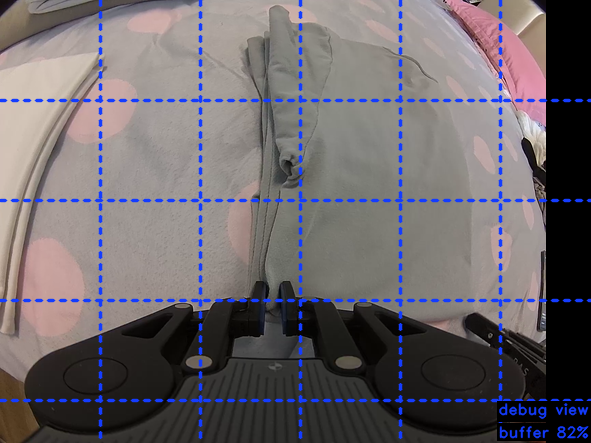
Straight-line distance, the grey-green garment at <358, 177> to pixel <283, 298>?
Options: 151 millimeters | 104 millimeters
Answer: 104 millimeters
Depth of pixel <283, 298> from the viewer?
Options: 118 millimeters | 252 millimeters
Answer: 118 millimeters
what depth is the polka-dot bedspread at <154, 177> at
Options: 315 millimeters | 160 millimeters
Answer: 160 millimeters
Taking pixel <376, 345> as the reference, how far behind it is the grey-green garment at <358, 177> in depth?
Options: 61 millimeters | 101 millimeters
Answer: 101 millimeters
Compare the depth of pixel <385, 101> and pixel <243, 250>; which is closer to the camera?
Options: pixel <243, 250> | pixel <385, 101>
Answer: pixel <243, 250>
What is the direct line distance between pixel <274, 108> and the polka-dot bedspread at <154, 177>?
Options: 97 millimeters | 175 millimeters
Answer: 97 millimeters
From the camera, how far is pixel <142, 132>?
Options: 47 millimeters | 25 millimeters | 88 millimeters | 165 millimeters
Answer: 165 millimeters
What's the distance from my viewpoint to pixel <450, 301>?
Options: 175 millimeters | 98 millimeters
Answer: 175 millimeters
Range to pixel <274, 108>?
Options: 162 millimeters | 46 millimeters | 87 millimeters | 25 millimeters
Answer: 162 millimeters
